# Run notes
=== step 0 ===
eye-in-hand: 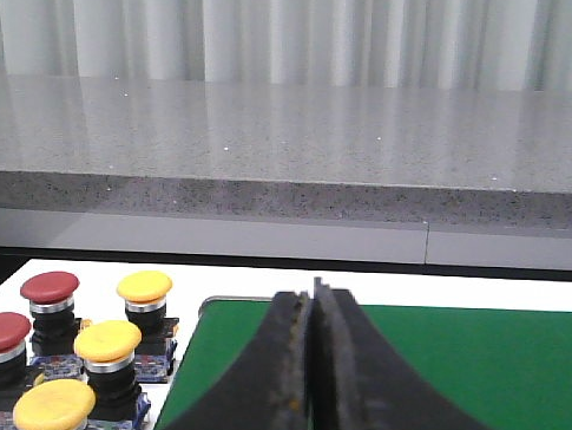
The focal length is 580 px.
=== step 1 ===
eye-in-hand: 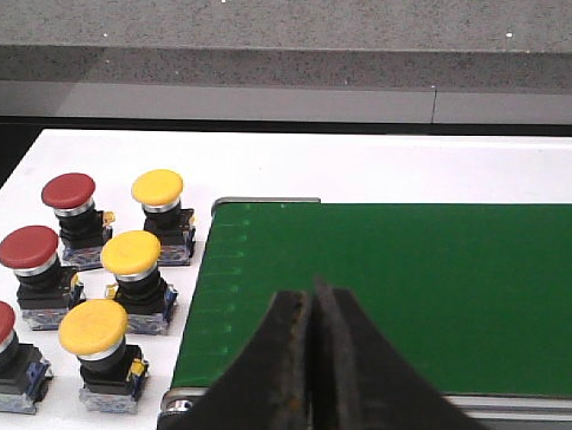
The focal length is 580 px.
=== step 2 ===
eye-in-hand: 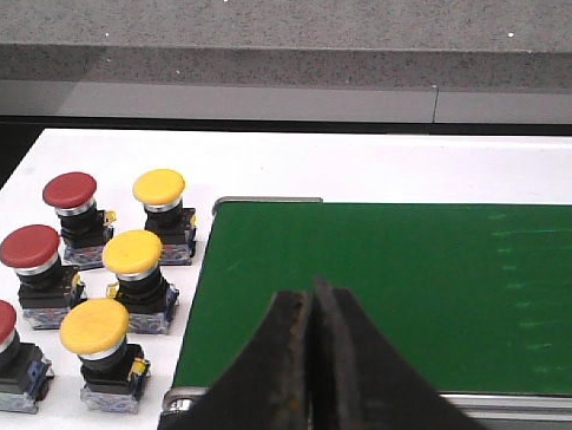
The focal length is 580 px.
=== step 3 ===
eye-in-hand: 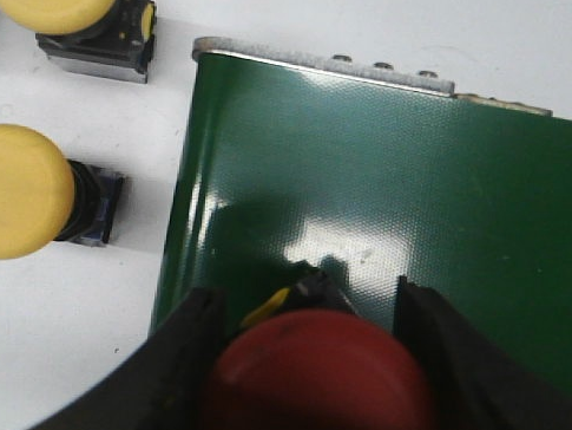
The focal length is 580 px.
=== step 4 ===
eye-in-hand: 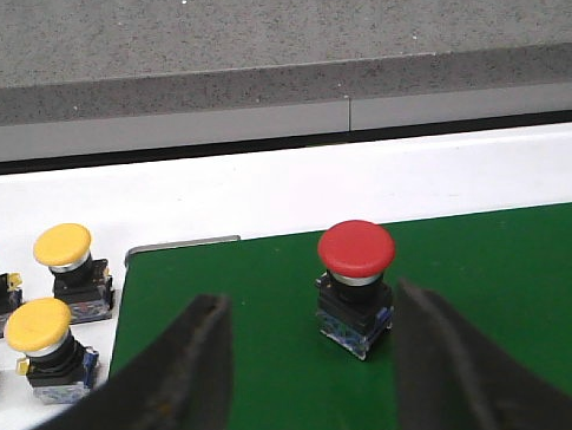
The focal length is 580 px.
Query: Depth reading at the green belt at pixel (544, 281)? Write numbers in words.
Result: fourteen inches
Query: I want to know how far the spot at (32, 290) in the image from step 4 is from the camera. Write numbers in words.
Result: nineteen inches
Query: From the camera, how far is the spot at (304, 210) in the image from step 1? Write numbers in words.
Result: sixteen inches
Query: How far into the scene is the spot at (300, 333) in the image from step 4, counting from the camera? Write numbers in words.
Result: fourteen inches
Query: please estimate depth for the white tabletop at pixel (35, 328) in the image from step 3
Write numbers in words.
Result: nine inches
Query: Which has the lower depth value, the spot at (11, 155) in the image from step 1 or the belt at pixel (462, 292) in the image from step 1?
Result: the belt at pixel (462, 292) in the image from step 1
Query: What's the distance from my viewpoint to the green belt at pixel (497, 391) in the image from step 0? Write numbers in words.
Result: twelve inches
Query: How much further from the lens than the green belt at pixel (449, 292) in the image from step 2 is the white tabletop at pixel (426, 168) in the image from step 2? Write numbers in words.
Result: eight inches
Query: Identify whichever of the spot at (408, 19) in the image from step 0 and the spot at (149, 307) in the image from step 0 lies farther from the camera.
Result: the spot at (408, 19) in the image from step 0
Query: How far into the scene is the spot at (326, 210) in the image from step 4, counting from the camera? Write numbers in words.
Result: twenty inches
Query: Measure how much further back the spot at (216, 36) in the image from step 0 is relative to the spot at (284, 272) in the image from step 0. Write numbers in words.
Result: twenty inches
